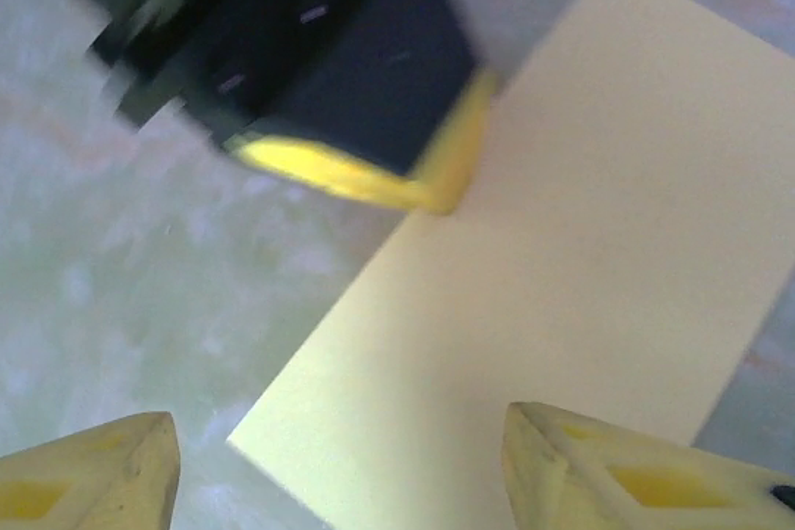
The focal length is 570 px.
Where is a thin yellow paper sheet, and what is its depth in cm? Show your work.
Position in the image: (600, 281)
Edge pixels: (458, 211), (708, 410)
Apparent size = √((708 − 458)² + (410 − 211)²) = 320 px
Actual size ≈ 8.8 cm
Depth = focal length × actual size ÷ apparent size = 570 × 8.8 ÷ 320 = 15.7 cm
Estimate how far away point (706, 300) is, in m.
0.166
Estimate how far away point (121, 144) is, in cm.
23.7
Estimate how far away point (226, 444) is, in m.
0.179
